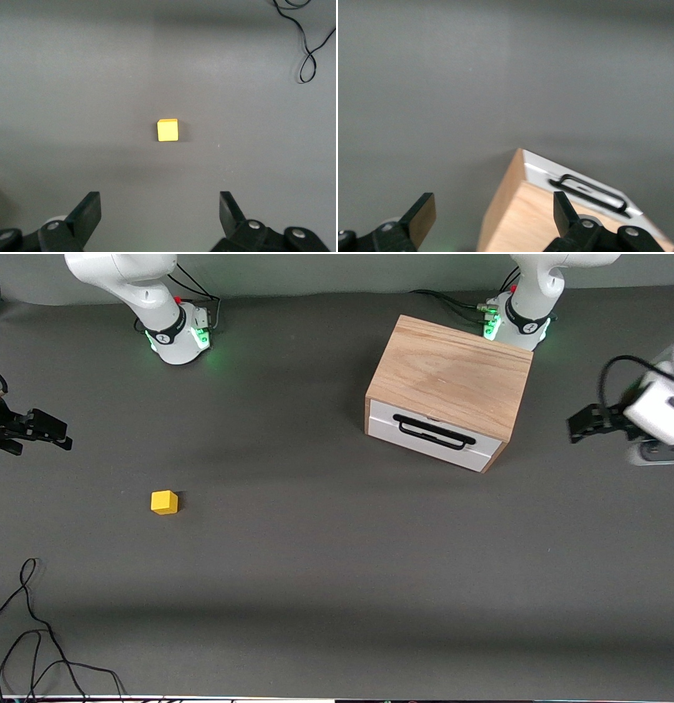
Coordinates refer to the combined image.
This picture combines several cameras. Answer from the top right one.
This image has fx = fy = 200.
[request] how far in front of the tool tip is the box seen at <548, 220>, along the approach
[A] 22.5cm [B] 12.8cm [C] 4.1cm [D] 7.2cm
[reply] A
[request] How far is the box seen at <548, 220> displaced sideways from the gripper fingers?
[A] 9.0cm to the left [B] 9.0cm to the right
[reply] B
